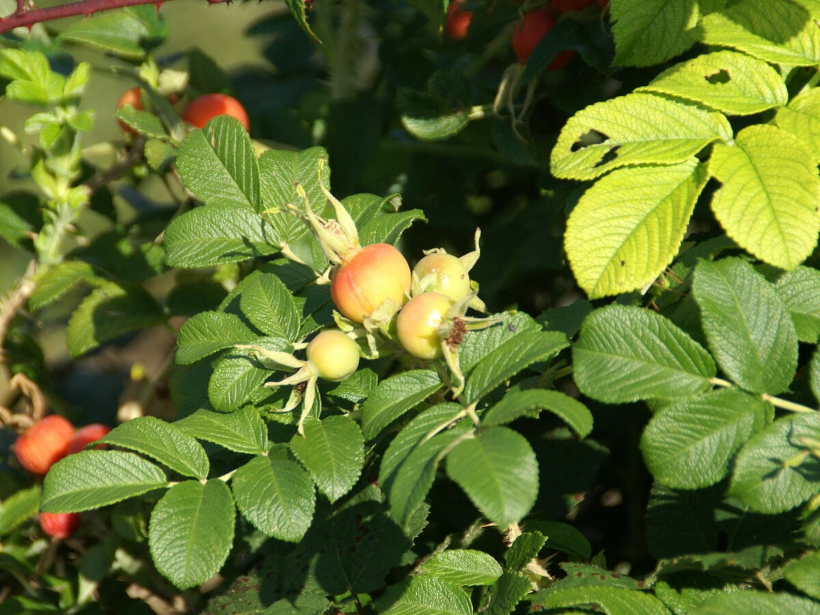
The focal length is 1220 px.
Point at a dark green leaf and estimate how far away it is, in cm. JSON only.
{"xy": [638, 357], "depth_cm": 31.3}
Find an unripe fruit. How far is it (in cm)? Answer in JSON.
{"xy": [370, 280], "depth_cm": 32.5}
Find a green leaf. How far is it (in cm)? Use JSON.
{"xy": [634, 135], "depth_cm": 33.0}
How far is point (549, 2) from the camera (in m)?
0.438
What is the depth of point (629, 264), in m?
0.316
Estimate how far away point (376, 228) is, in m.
0.362
